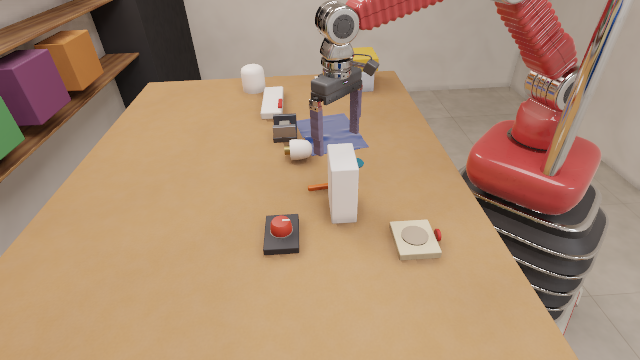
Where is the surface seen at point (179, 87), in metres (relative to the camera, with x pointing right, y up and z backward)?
(-0.709, 0.467, -1.854)

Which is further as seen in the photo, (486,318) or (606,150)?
(606,150)

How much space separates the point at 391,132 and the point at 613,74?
1969 millimetres

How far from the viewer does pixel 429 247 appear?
903 mm

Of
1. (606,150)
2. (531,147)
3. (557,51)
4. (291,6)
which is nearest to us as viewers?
(557,51)

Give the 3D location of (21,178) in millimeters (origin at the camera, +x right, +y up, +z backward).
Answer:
(-1228, 6, -1511)

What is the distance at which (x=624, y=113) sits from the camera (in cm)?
232.6

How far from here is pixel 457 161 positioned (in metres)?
2.566

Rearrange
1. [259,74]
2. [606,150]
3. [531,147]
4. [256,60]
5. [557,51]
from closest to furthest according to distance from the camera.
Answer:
[557,51]
[531,147]
[259,74]
[606,150]
[256,60]

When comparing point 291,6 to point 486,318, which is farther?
point 291,6

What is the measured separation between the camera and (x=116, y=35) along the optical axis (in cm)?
215.4

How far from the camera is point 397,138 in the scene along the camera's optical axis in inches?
54.31

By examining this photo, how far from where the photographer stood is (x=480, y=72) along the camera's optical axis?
3500mm

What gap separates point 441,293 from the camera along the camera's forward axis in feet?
2.690

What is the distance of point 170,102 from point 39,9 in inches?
28.23

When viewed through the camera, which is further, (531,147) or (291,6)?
(291,6)

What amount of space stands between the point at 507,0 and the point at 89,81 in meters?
1.662

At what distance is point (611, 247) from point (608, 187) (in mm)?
579

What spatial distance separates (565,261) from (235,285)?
39.29 inches

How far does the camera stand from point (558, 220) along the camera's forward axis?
109.3cm

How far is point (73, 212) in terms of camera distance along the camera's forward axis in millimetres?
1084

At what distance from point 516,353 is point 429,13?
3.077 meters

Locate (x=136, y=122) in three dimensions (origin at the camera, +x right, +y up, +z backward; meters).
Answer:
(-0.774, 0.243, -1.550)
